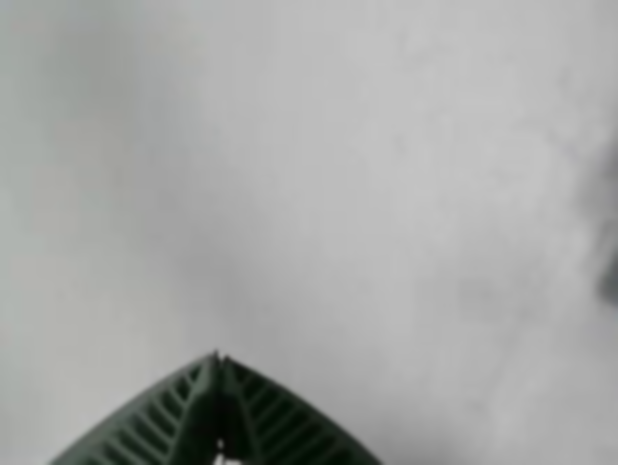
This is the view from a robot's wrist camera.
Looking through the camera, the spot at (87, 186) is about 31.3 cm away.
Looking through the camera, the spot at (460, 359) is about 27.9 cm away.
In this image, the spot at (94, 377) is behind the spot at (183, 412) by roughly 20.0 cm.
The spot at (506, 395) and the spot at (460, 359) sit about 2.4 cm from each other.
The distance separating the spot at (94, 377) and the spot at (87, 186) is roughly 9.6 cm.
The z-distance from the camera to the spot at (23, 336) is 31.5 cm.
